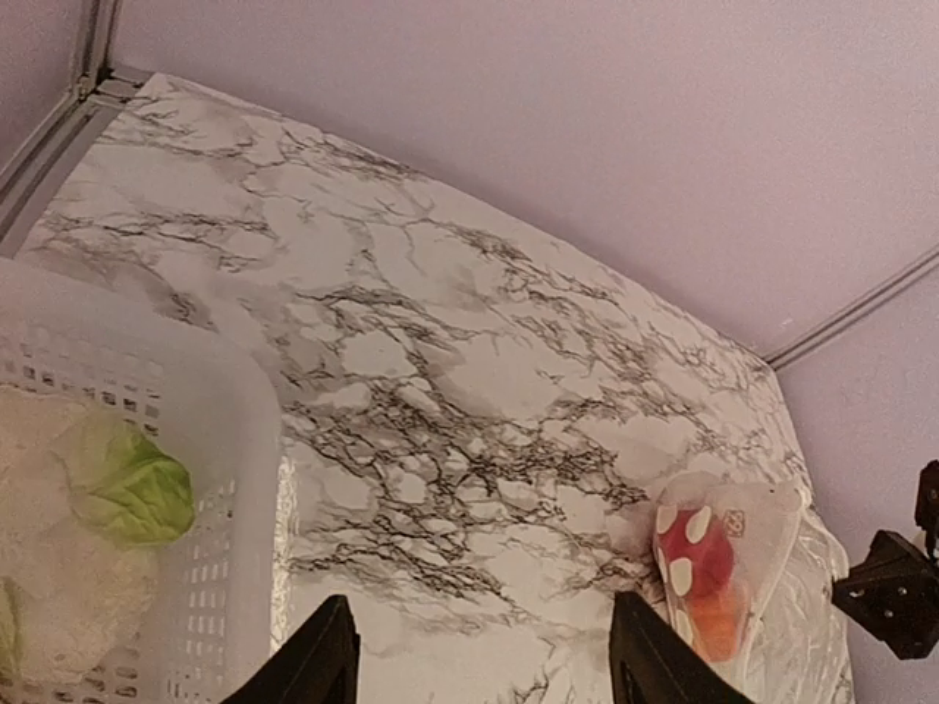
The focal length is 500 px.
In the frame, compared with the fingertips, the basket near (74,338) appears higher.
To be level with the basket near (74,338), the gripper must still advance 3.0 inches.
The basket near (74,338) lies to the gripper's left.
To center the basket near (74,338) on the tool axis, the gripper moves 6.2 inches to the left and 1.3 inches up.
